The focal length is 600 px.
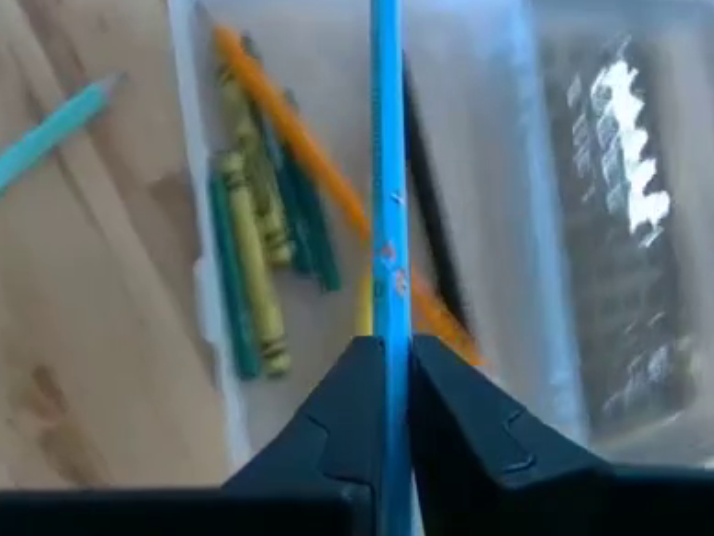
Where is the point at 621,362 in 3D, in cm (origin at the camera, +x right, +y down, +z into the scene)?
(12.7, 4.5, 29.3)

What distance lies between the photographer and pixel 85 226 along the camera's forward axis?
192mm

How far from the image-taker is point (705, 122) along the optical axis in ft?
1.086

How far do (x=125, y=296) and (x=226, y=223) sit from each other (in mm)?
42

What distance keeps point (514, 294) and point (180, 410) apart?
0.488 ft

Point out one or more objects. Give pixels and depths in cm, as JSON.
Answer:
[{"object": "supply box", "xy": [472, 35], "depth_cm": 26.1}]

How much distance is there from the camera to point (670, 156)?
317 millimetres

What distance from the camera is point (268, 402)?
0.706 feet

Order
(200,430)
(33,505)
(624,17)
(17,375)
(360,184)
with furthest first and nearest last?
(624,17) → (360,184) → (200,430) → (17,375) → (33,505)

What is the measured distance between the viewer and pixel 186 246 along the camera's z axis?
20.6cm

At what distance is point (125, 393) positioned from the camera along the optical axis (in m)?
0.196

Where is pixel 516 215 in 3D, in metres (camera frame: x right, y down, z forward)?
(0.070, -0.023, 0.268)

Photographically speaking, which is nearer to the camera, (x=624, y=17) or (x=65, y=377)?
(x=65, y=377)

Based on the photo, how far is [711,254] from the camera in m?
0.328

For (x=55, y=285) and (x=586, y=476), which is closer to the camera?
(x=586, y=476)

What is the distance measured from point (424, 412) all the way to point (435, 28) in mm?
211

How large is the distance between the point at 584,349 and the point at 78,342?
21.7 cm

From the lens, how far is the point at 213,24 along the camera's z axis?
212 millimetres
